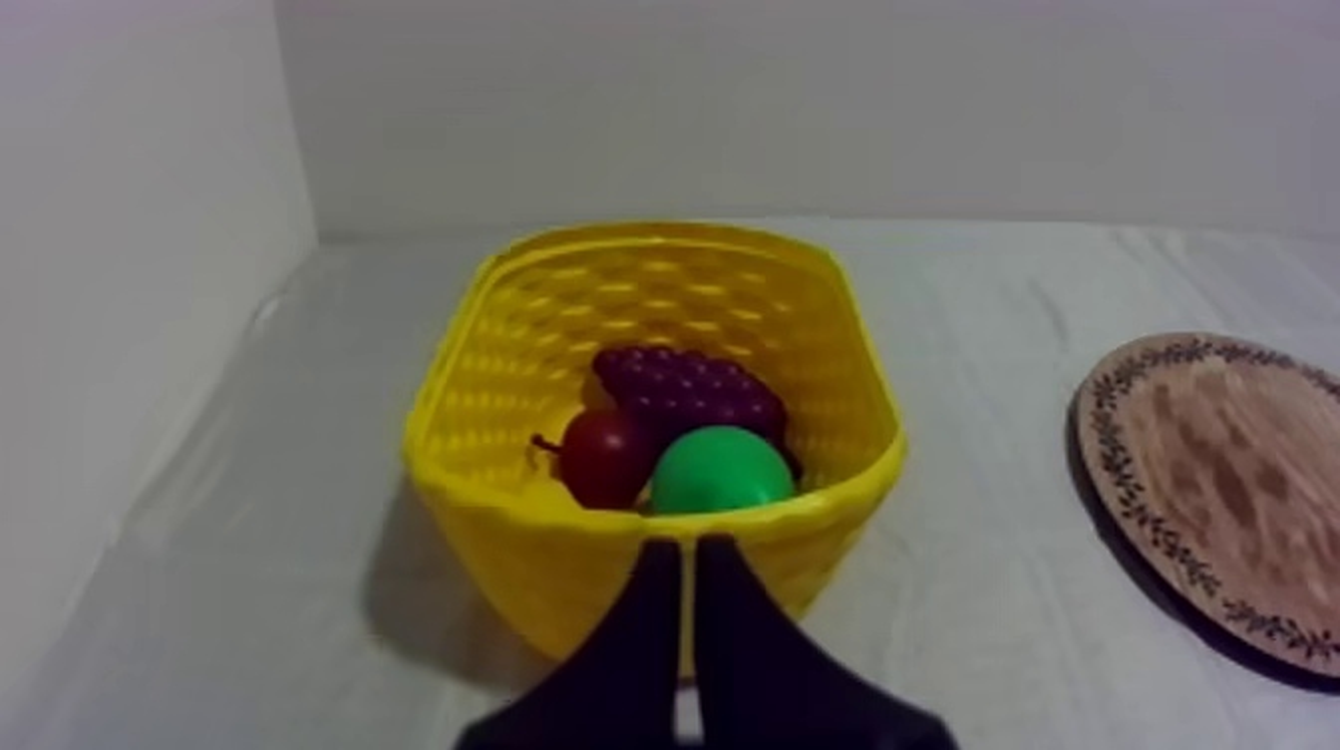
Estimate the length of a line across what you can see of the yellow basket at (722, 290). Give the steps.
Physical size ≈ 18.4 cm
Edge pixels: (410, 471), (885, 385)
Size in the image = √((885 - 410)² + (471 - 385)²) = 483 px
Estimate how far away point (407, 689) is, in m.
0.304
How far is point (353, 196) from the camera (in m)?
0.660
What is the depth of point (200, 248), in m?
0.493
